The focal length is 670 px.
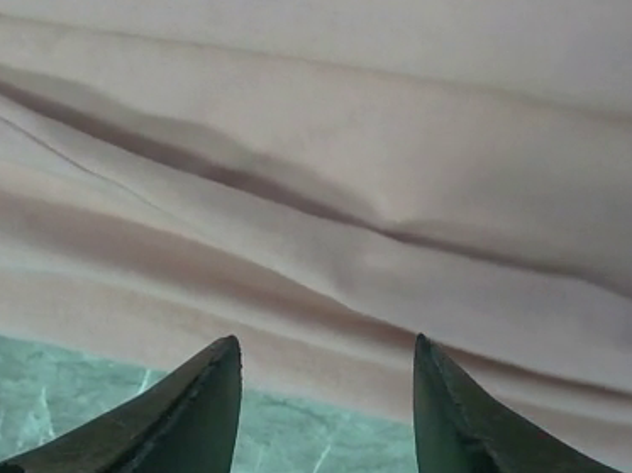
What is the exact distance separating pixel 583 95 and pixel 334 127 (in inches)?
2.89

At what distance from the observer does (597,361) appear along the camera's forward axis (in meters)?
0.214

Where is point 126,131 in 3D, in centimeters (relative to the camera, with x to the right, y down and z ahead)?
(-6.3, -3.5, 22.5)

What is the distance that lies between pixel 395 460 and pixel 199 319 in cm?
9.1

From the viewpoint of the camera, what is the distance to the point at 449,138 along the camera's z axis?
20.0cm

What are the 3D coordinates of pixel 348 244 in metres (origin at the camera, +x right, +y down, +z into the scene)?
(0.011, 0.003, 0.221)

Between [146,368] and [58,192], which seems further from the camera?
[146,368]

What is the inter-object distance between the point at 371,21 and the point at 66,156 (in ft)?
0.371

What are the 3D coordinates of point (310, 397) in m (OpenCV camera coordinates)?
(-0.002, 0.060, 0.246)

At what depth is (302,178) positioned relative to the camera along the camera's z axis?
0.216 m

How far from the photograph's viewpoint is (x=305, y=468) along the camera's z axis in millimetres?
258

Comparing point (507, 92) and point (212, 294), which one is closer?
point (507, 92)

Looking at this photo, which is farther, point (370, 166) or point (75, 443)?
point (370, 166)

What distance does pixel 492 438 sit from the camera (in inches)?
3.42

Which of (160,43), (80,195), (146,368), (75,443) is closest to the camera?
(75,443)

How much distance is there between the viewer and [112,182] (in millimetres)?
231

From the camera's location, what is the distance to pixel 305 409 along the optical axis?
0.815 ft

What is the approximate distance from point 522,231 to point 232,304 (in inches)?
4.06

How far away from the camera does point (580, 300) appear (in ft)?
0.682

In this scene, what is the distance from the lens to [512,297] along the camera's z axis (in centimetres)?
21.3

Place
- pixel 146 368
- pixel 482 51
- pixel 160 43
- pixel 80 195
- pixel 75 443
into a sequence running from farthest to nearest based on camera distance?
pixel 146 368, pixel 80 195, pixel 160 43, pixel 482 51, pixel 75 443

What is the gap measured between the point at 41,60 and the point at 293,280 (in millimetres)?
109

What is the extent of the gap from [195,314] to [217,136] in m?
0.067
